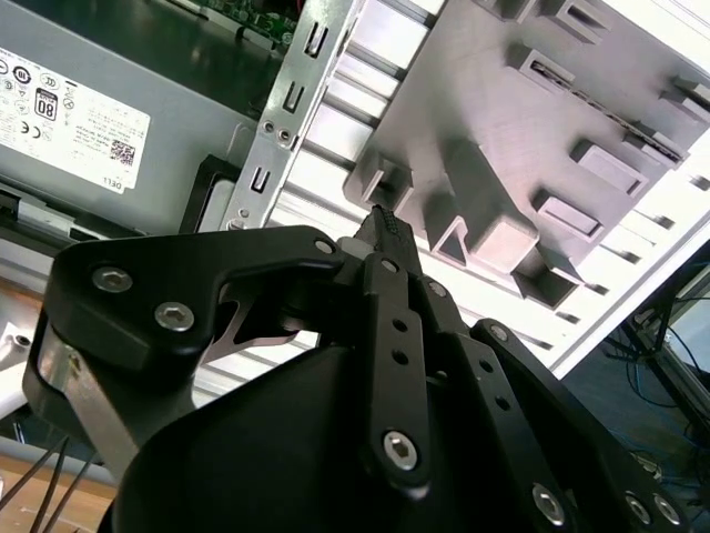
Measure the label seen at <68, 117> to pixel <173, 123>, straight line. 46mm
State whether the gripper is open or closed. Closed
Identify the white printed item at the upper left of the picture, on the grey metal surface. A label
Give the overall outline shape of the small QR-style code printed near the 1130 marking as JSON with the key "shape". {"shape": "square"}
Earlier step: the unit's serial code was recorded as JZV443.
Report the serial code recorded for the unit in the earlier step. JZV443
